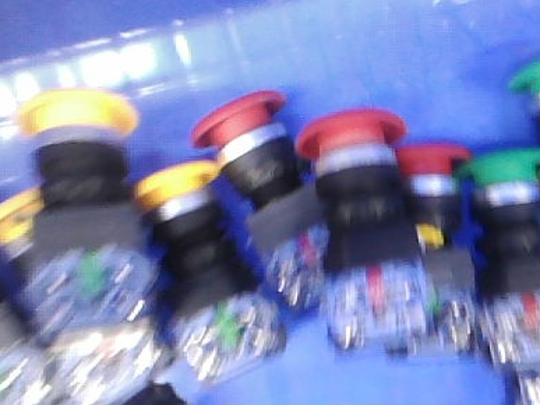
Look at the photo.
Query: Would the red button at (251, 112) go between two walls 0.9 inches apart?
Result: Yes
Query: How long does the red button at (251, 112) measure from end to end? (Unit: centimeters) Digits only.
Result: 3.6
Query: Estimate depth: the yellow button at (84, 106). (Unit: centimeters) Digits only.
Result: 21.8
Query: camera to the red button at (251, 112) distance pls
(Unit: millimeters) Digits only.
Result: 242
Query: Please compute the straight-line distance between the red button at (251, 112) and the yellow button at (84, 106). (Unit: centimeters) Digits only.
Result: 5.4
